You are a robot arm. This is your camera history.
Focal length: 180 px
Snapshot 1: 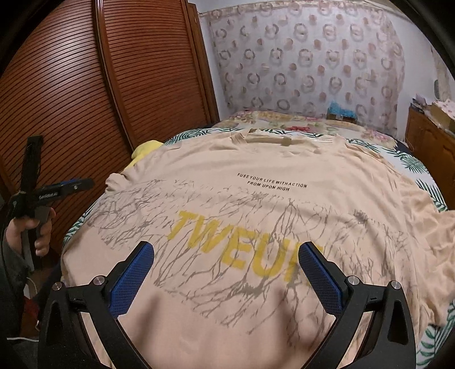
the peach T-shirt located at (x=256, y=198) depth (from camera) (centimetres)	28
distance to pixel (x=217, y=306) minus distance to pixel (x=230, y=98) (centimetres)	-188
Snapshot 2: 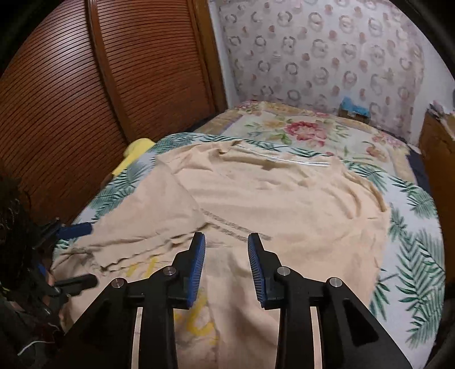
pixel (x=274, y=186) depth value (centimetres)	28
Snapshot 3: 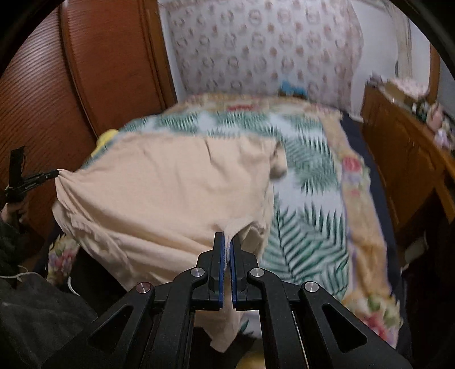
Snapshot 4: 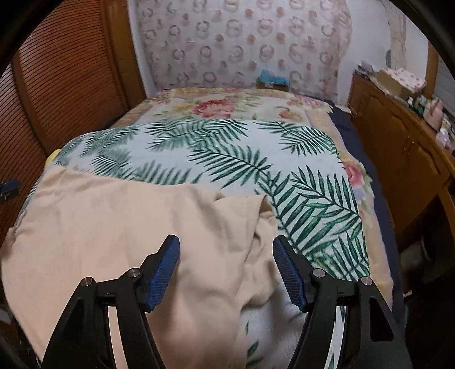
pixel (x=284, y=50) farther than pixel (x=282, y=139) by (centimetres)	101
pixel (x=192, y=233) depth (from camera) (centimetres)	13
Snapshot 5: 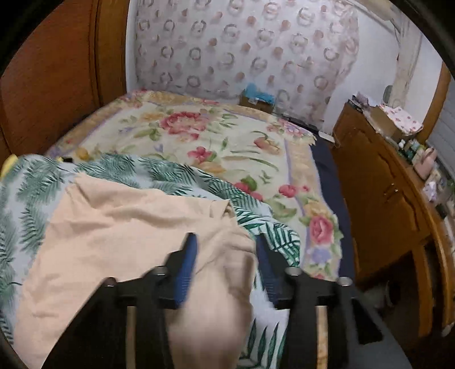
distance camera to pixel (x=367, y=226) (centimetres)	91
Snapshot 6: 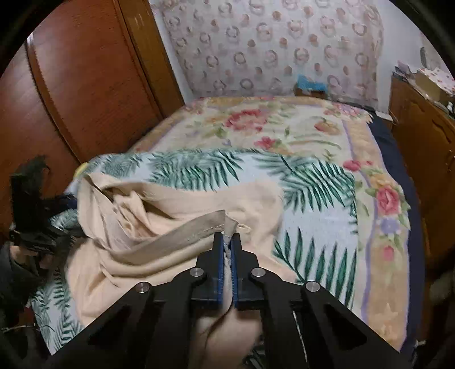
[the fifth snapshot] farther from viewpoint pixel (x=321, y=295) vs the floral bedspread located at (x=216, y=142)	floral bedspread located at (x=216, y=142)
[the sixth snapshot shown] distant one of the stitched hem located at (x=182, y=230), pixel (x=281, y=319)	stitched hem located at (x=182, y=230)
